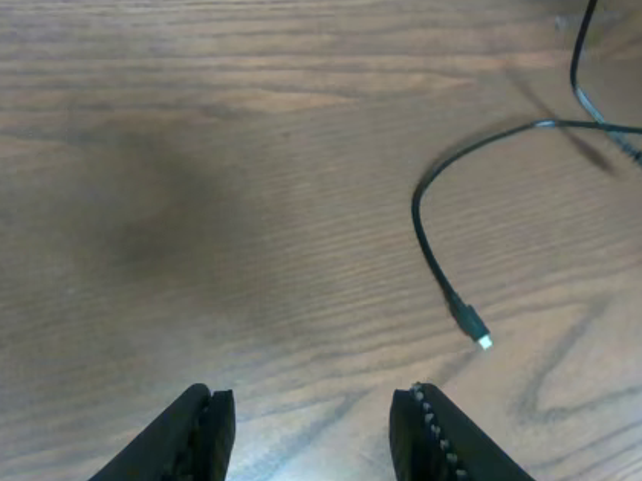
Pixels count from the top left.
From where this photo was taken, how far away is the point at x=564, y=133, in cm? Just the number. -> 38.5
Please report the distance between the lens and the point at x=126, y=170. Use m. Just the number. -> 0.282
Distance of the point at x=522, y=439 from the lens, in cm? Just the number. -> 29.9
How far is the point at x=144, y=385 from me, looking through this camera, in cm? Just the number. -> 25.1
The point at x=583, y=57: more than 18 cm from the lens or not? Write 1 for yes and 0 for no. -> 1
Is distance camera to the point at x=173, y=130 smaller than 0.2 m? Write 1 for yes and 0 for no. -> 0
